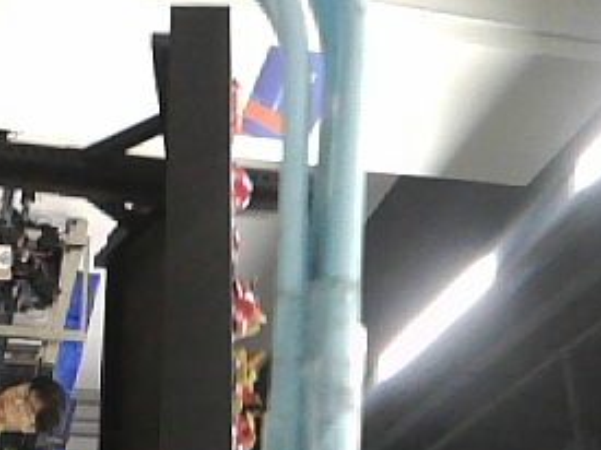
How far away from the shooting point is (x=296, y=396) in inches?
3.99

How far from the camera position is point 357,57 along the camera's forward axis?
0.358ft

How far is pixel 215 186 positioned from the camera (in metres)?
1.666

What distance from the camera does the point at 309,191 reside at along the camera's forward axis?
109mm

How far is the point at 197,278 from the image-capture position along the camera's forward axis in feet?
5.204

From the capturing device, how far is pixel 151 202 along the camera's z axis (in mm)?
2137

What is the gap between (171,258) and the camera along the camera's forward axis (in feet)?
5.221
